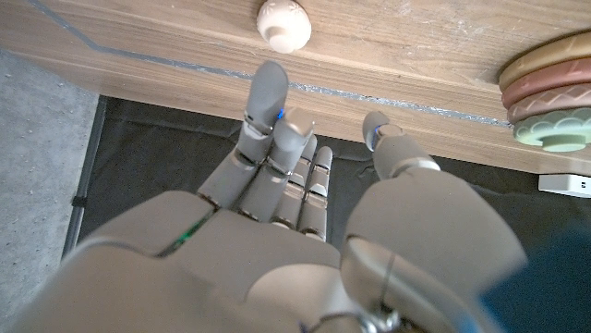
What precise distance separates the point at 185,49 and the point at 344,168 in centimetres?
43.5

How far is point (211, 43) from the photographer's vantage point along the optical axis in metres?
0.254

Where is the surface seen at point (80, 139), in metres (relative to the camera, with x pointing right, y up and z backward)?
(-0.566, 0.083, -0.536)

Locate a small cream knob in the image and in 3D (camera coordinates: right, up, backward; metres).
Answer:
(283, 22), at (-0.013, 0.123, -0.183)

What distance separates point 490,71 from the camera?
0.224 metres

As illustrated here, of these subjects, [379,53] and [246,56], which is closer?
[379,53]

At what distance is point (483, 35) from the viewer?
182 millimetres

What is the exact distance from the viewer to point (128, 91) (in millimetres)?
476

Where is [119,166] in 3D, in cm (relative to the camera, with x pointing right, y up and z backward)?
(-47.7, 1.9, -54.9)

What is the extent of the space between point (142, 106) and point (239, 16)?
49.7 cm

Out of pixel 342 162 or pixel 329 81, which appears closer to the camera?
pixel 329 81

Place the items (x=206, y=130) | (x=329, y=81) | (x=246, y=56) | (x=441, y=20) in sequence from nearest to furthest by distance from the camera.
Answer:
(x=441, y=20)
(x=246, y=56)
(x=329, y=81)
(x=206, y=130)

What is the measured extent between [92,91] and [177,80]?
0.333 m

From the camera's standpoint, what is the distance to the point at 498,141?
0.421m

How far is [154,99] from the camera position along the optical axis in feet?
1.640

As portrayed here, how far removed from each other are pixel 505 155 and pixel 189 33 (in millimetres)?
693

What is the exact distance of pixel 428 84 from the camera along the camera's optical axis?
0.266 metres

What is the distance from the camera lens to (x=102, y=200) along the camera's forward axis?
0.543 m
